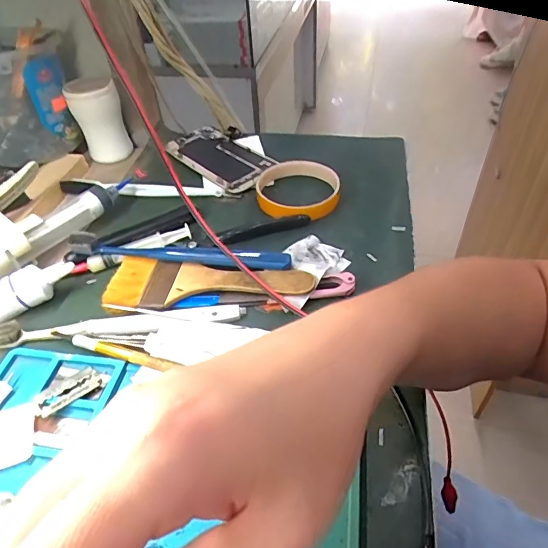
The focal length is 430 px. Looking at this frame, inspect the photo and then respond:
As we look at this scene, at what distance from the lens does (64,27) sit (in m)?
0.464

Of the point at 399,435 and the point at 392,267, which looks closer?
the point at 399,435

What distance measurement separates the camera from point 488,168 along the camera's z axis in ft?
3.366

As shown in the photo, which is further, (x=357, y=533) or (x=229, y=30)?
(x=229, y=30)

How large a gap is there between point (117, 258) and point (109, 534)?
0.294 m

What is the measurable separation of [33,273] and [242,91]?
0.869 meters

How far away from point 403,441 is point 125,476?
19.0 cm

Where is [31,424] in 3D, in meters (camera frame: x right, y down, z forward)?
(-0.150, 0.093, 0.267)

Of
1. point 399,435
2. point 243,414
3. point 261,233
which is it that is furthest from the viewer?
point 261,233

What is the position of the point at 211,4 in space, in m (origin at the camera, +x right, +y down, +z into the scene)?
(-0.139, -0.603, 0.963)

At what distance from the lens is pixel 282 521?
12.2cm

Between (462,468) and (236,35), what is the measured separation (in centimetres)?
111.5

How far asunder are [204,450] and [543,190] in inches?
31.93

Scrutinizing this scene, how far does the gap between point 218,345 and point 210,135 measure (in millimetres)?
323

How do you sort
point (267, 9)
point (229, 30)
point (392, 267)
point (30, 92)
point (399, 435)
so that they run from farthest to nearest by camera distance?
point (267, 9)
point (229, 30)
point (30, 92)
point (392, 267)
point (399, 435)

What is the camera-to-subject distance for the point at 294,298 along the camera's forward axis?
32.5 centimetres

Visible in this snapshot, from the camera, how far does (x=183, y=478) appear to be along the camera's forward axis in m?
0.108

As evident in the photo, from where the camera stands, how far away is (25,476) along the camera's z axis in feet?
0.806

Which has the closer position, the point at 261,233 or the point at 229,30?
the point at 261,233

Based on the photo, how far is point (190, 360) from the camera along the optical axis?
0.946 ft

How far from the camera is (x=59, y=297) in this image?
350 mm

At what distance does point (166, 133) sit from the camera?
53.7 cm

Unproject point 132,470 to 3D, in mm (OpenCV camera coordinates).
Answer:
(-34, 48, 105)
